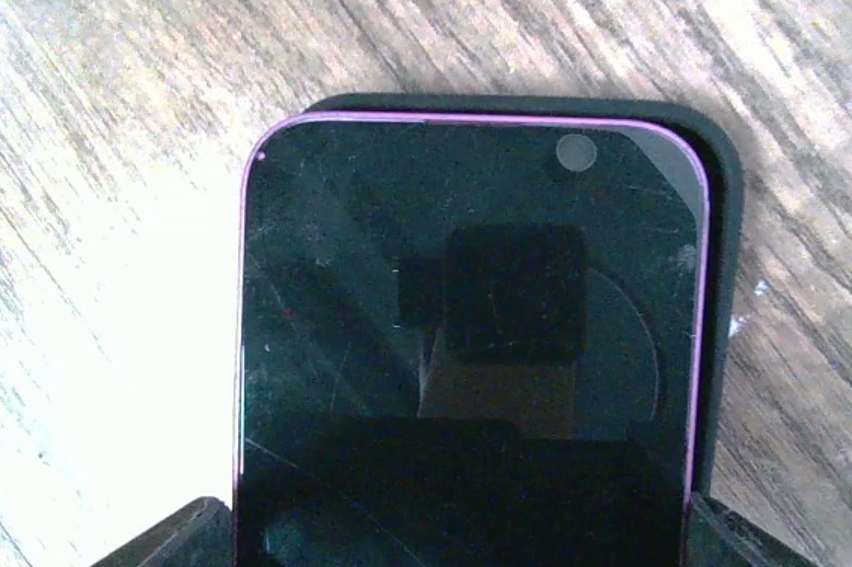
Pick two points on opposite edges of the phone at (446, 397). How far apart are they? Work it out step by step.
Actual size ≈ 7.0 cm
Edge pixels: (240, 392), (697, 405)
Apparent size = √((697 - 240)² + (405 - 392)²) = 457 px
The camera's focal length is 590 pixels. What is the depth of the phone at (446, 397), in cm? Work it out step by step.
Depth = focal length × actual size / apparent size = 590 × 7.0 / 457 = 9.0 cm
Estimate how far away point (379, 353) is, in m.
0.090
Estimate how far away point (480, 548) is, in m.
0.090
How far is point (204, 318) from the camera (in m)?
0.122
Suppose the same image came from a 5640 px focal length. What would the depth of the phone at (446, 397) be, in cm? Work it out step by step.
Depth = focal length × actual size / apparent size = 5640 × 7.0 / 457 = 86.4 cm
